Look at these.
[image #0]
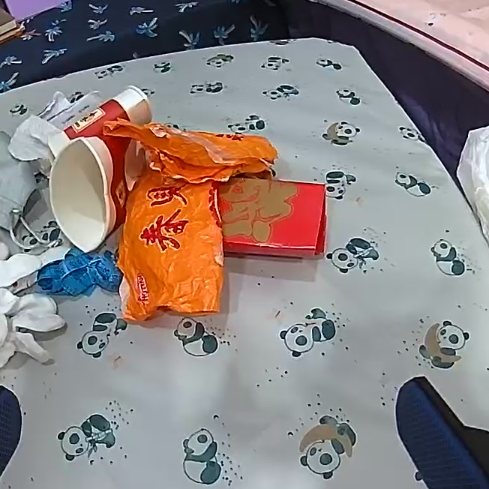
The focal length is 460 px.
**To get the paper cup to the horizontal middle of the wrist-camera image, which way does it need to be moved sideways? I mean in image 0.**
right

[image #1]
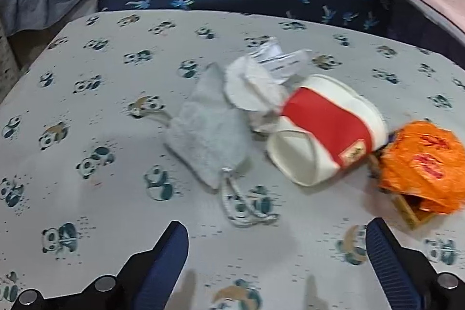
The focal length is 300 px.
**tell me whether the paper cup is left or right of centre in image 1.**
right

